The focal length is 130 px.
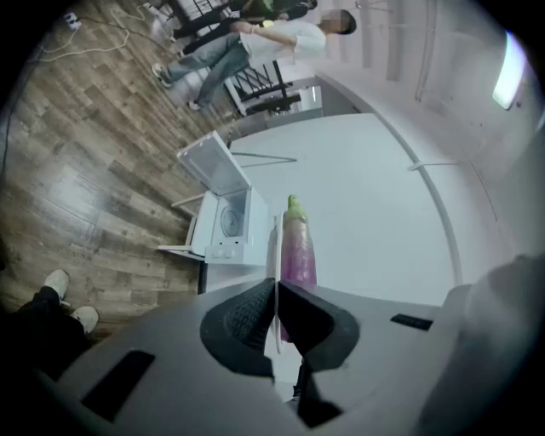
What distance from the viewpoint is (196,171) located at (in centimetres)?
57.0

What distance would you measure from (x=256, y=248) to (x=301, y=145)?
107.6 cm

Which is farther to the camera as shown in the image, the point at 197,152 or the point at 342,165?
the point at 342,165

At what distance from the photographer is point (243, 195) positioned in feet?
2.43

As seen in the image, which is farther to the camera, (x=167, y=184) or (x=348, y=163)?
(x=348, y=163)

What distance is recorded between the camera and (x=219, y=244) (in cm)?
60.7

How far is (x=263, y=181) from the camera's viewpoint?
1.12m

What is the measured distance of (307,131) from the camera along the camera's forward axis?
122.4 cm

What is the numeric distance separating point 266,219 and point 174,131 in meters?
1.11

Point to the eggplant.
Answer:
(298, 251)

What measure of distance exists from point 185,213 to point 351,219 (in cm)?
126.0

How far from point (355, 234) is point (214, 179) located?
0.92 meters

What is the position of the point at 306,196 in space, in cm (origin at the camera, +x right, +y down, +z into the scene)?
(25.2, -15.8, 95.2)

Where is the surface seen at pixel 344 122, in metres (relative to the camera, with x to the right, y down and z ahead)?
(0.797, -1.074, 1.150)

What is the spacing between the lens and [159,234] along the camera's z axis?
27.55 inches

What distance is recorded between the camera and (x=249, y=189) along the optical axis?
2.285 feet

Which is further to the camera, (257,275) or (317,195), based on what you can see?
(317,195)

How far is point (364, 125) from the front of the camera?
3.475 feet
